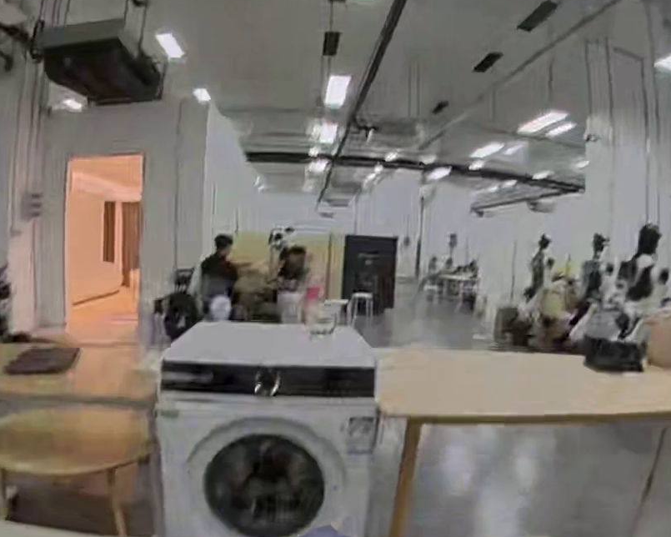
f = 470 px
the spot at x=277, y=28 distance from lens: 7.809 metres
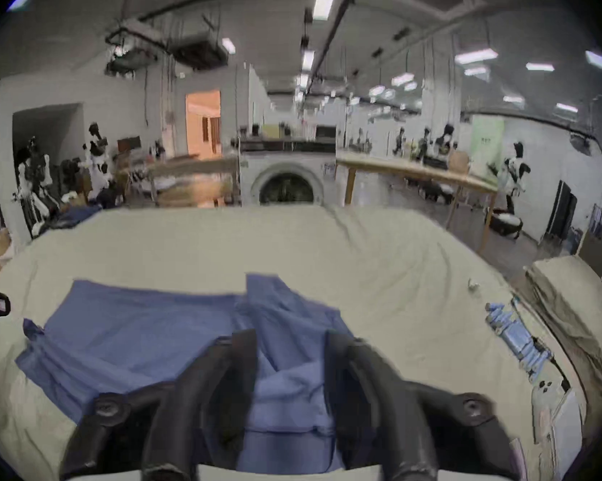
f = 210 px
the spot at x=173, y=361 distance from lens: 0.215 metres
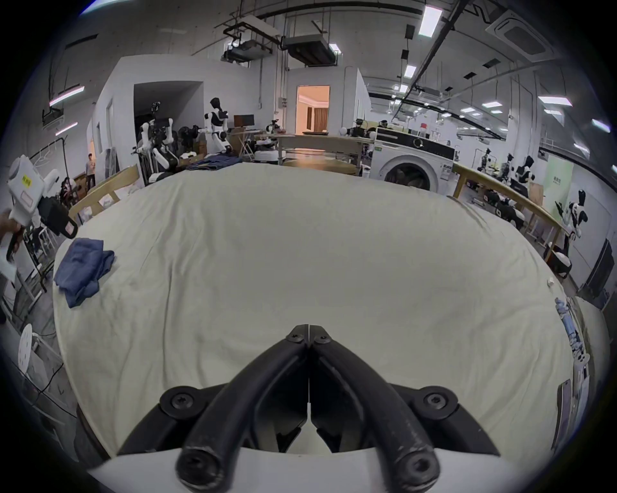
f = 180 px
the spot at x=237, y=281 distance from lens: 0.251 metres
